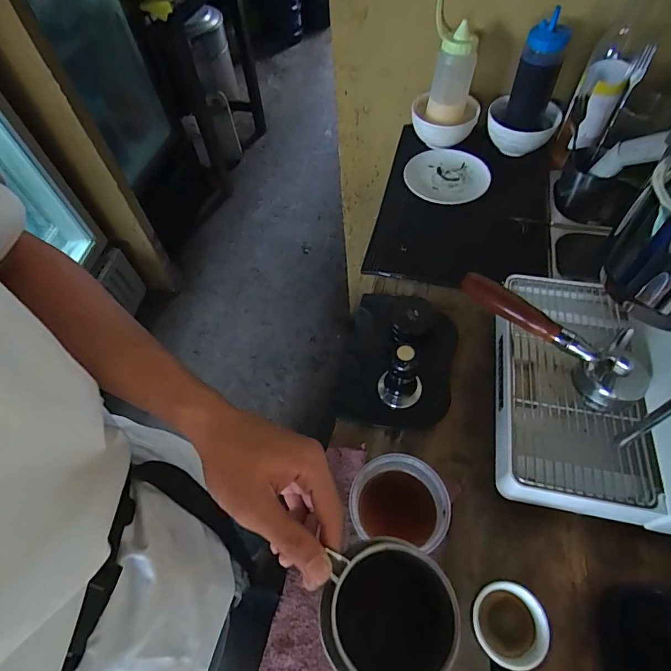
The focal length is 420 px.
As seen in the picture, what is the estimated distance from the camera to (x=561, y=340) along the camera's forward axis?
0.464 m

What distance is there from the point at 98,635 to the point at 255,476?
138mm

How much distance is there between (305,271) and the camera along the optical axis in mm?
1719

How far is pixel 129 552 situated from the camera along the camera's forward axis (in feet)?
0.952

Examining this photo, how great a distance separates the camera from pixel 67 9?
1.228 metres

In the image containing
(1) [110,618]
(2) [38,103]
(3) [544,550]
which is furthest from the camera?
(2) [38,103]

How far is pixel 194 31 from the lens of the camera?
6.786 feet

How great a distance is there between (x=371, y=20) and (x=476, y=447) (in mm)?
764

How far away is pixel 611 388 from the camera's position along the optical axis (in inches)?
17.72

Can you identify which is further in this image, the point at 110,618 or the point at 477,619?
the point at 477,619

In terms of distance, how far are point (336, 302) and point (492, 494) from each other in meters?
1.160

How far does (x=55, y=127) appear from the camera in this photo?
106.9cm

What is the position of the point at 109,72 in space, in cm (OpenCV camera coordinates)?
(-76.4, -88.9, 141.6)

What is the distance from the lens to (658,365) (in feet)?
1.456

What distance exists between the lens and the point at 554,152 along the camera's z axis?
2.692 feet

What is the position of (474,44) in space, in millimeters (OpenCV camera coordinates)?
(243, -509, 733)

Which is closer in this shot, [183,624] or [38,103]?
[183,624]

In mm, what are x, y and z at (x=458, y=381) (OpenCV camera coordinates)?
(169, 63, 577)

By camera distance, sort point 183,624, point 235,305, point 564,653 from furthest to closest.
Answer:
1. point 235,305
2. point 564,653
3. point 183,624

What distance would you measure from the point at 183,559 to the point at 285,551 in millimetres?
103

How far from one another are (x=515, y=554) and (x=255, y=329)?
1.245m

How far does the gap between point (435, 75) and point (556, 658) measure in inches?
35.71

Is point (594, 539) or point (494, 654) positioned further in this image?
point (594, 539)
